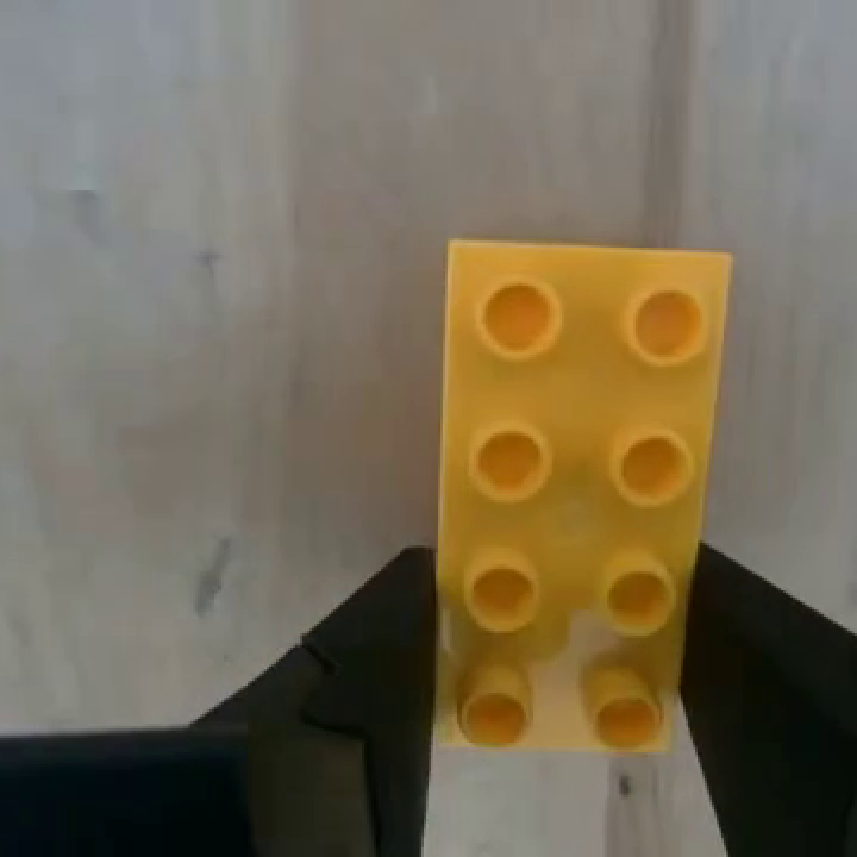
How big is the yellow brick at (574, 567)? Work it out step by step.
Physical size ≈ 6.1 cm
Endpoints: (567, 749), (588, 247)
Size in the image = √((588 - 567)² + (749 - 247)²) = 502 px
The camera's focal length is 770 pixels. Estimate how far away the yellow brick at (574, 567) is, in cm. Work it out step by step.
Distance = focal length × physical size / size in the image = 770 × 6.1 / 502 = 9.4 cm
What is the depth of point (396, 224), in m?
0.102
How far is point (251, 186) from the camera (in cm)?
9.9
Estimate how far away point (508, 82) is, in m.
0.098
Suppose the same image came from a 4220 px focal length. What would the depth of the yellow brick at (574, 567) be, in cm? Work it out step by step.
Distance = focal length × physical size / size in the image = 4220 × 6.1 / 502 = 51.3 cm
